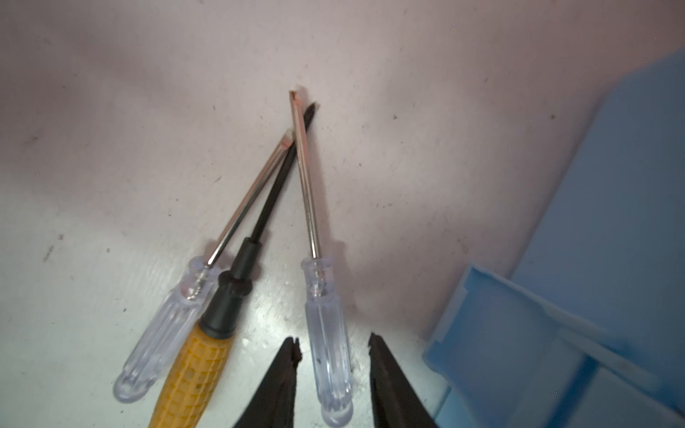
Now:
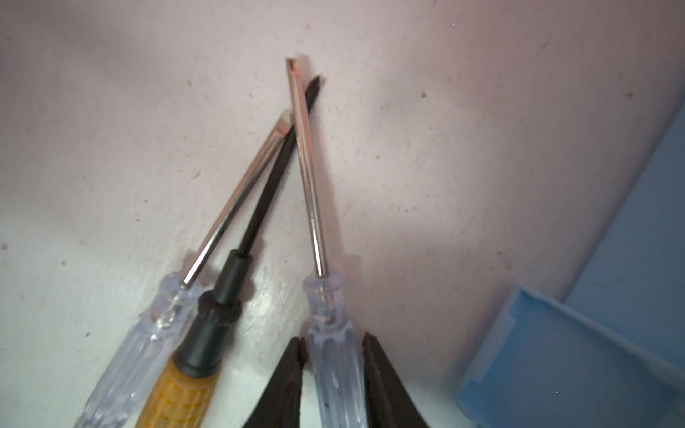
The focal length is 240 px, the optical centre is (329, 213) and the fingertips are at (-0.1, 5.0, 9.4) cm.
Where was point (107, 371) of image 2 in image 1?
[144, 335]
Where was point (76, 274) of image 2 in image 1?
[118, 259]
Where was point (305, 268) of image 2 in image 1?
[303, 253]
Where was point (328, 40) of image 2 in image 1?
[322, 75]
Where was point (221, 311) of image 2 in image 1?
[237, 285]
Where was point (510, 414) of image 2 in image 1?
[463, 363]
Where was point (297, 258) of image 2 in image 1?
[296, 245]
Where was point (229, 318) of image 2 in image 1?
[243, 291]
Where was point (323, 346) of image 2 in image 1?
[316, 312]
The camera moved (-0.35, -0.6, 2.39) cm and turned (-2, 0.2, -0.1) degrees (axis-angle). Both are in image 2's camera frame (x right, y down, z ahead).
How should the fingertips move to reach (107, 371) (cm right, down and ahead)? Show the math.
Same point in image 1: (144, 335)
Lens distortion: small
With the camera's turn undone = (144, 335) rotated by (2, -0.2, 0.1) degrees = (146, 325)
Disparity in y = 325 - 371 = -46 px
Pixels from centre = 325 - 213 = 112 px
Depth = (focal length * move down - pixels from centre * move ahead) / disparity = (240 * (-0.6) - 112 * 2.39) / (-46) = (-144 - 267.68) / (-46) = -411.68 / (-46) = 8.9 cm
Right of the camera: about -8.2 cm
Down from the camera: about 5.6 cm
Offset = (right, down, depth) - fingertips = (-8.2, 5.6, 8.9) - (-0.1, 5.0, 9.4) = (-8.1, 0.6, -0.5) cm
Is that point where the fingertips would close? no
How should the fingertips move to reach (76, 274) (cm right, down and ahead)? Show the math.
Same point in image 1: (118, 259)
Lens distortion: small
With the camera's turn undone = (118, 259) rotated by (2, -0.2, 0.1) degrees = (118, 250)
Disparity in x = 118 - 76 = 42 px
Pixels from centre = 118 - 329 = -211 px
Depth = (focal length * move right - pixels from centre * move ahead) / disparity = (240 * (-0.35) - (-211) * 2.39) / 42 = (-84 - (-504.29)) / 42 = 420.29 / 42 = 10.0 cm
Right of the camera: about -10.6 cm
Down from the camera: about 2.4 cm
Offset = (right, down, depth) - fingertips = (-10.6, 2.4, 10.0) - (-0.1, 5.0, 9.4) = (-10.5, -2.6, 0.6) cm
Is that point where the fingertips would close? no
